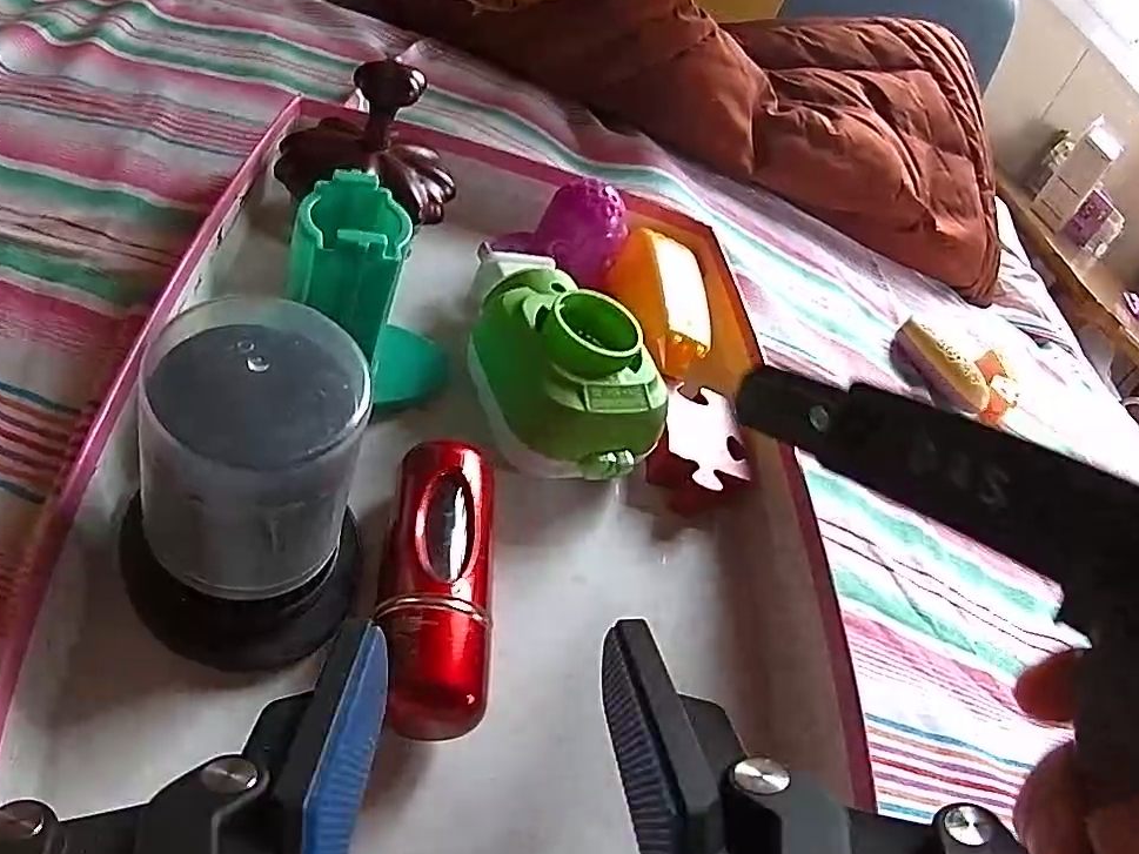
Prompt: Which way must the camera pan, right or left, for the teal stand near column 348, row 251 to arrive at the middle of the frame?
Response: left

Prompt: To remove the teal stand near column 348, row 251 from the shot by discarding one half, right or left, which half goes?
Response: left

